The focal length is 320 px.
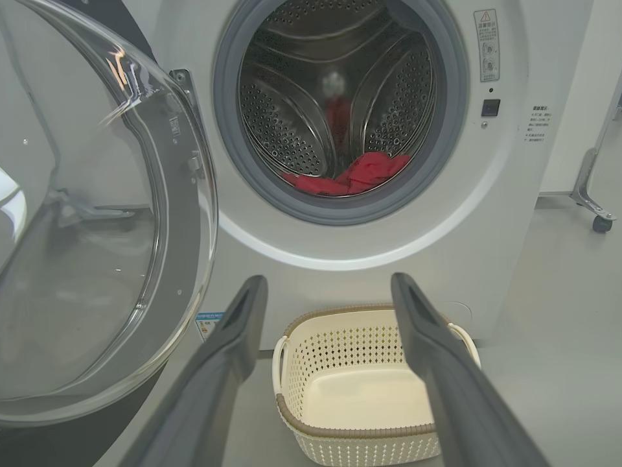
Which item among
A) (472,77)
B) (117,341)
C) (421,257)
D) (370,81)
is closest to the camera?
(117,341)

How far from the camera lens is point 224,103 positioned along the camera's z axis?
1.270ft

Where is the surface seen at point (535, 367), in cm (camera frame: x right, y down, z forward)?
(39.9, 23.9, 55.0)

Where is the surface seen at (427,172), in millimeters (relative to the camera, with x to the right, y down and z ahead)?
(156, -82, 423)

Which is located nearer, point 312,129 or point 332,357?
point 332,357

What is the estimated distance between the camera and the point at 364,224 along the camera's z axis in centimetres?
47.3

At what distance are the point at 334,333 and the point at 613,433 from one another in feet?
1.45

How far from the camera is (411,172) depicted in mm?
437

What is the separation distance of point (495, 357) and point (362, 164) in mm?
430

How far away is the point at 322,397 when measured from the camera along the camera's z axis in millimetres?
529

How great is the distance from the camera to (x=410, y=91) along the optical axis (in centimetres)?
65.4

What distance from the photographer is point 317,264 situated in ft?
1.63

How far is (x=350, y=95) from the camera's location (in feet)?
2.13

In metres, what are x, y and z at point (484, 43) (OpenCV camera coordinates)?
(0.195, -0.215, 0.343)

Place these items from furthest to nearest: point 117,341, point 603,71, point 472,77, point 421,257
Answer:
point 603,71 → point 421,257 → point 472,77 → point 117,341

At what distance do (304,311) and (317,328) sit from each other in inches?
1.41

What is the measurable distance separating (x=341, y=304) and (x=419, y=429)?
22.5cm

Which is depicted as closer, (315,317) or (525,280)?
(315,317)

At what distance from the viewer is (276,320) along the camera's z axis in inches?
21.77

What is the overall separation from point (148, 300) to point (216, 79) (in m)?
0.26

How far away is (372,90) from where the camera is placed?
2.132ft

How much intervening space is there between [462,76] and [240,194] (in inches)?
12.61
